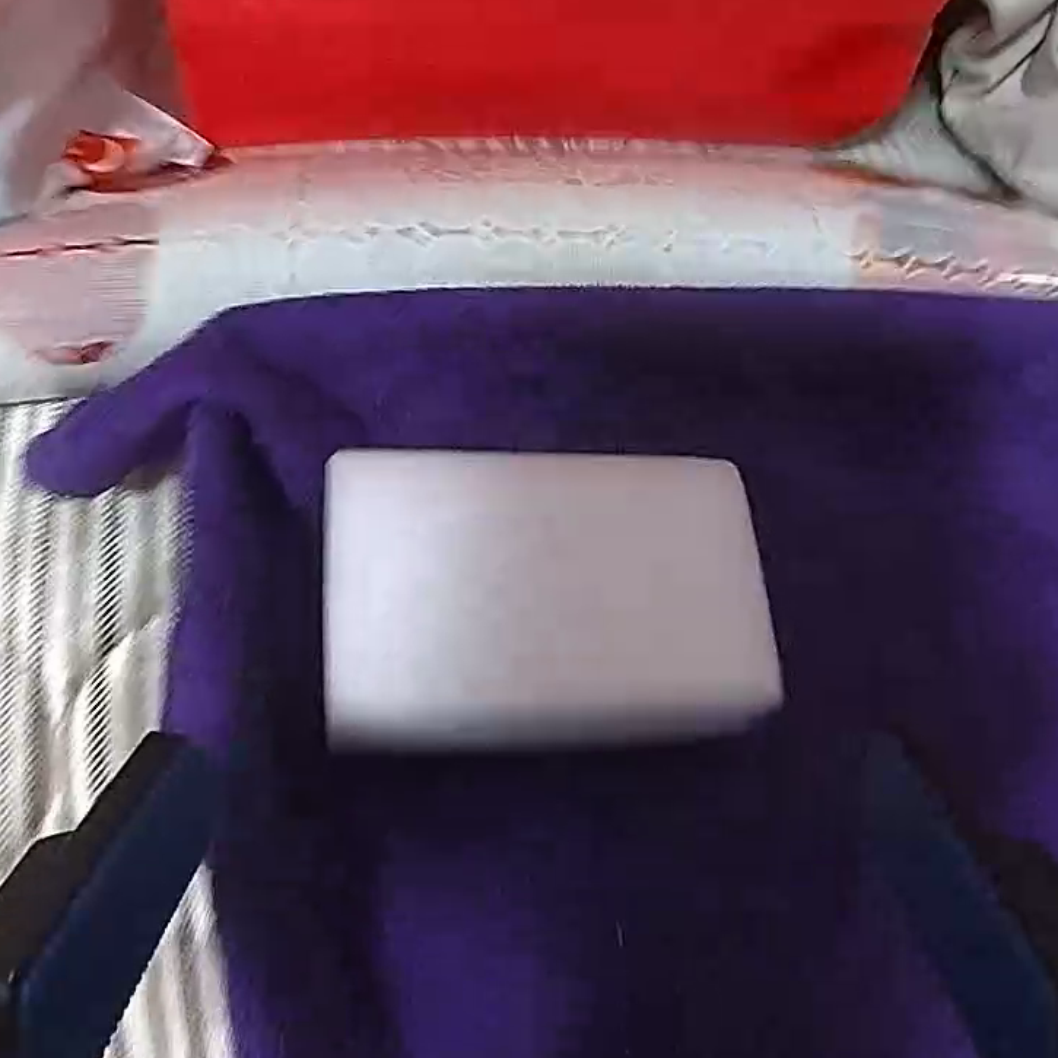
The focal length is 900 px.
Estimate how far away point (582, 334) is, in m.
0.182
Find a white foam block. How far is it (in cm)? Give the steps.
Position in the image: (536, 603)
Endpoints: (324, 599), (766, 599)
Apparent size = 766 - 324 = 442 px
Actual size: about 8.0 cm
Depth = focal length * actual size / apparent size = 900 * 8.0 / 442 = 16.3 cm
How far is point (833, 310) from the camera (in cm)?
19.8
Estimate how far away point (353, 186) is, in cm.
19.3
